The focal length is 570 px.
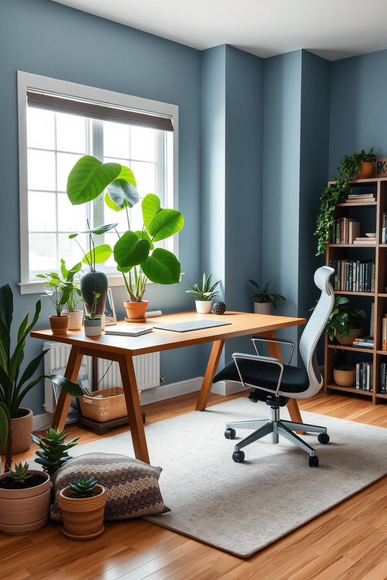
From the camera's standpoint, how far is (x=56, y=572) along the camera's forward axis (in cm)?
207

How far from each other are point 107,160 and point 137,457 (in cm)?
216

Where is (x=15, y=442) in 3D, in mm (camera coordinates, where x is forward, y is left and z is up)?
(3211, 1005, -860)

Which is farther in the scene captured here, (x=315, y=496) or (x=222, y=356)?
(x=222, y=356)

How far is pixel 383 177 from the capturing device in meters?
4.52

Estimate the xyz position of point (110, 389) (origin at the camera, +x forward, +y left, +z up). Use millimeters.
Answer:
(3867, 564, -680)

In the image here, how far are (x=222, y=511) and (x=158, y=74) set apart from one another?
316cm

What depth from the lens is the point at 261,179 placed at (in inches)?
192

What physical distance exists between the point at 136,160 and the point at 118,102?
0.46 m

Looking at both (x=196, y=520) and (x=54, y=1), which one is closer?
(x=196, y=520)

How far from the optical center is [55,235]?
380 cm

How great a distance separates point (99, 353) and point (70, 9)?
2.27 metres

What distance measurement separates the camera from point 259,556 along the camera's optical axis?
218 centimetres

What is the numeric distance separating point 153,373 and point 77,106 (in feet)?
6.42

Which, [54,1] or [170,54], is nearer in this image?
[54,1]

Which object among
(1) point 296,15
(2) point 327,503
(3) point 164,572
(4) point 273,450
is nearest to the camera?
(3) point 164,572

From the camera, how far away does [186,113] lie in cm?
452

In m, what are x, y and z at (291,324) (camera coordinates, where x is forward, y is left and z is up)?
(3.60, -0.62, -0.22)

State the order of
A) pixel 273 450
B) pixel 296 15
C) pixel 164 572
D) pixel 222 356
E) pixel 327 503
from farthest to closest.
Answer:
pixel 222 356 → pixel 296 15 → pixel 273 450 → pixel 327 503 → pixel 164 572

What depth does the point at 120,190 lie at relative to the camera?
11.7 feet

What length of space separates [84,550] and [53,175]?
2394mm

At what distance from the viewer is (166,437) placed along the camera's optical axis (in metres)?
3.50

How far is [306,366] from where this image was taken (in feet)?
10.1
